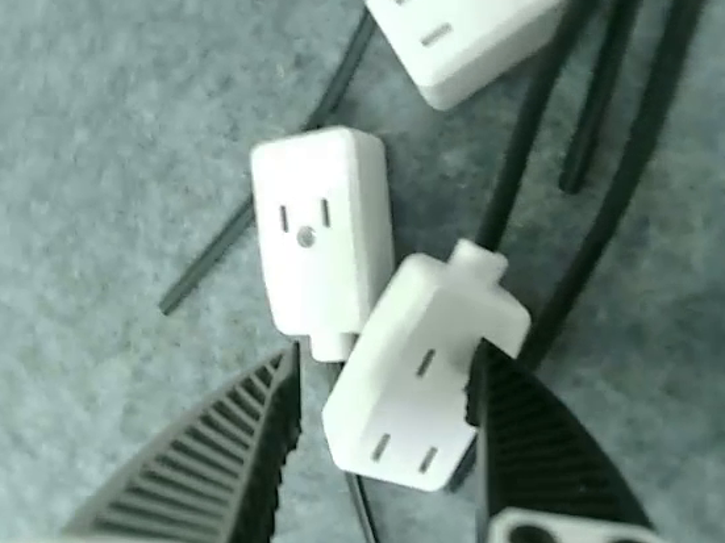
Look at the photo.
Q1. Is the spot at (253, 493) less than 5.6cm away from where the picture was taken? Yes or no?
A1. No.

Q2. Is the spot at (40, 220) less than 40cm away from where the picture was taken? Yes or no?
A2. Yes.

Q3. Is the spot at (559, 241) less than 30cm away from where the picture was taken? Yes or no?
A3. Yes.

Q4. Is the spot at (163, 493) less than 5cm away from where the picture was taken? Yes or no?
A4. No.

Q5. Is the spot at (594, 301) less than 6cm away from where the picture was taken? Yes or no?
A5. No.

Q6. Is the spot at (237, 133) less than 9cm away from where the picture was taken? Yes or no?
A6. No.

